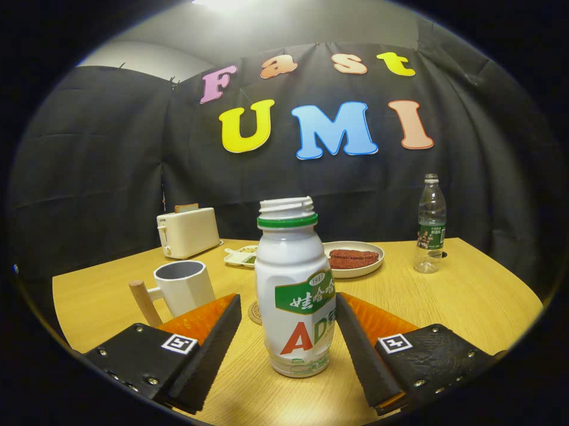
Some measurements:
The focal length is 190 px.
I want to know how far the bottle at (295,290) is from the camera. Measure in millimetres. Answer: 99 millimetres
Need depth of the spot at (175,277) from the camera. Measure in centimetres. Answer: 23.6 centimetres
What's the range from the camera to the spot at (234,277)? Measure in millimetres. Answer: 389 millimetres
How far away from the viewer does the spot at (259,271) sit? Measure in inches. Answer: 4.3 inches
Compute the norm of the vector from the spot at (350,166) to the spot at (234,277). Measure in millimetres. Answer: 588 millimetres
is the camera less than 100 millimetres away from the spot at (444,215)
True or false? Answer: false
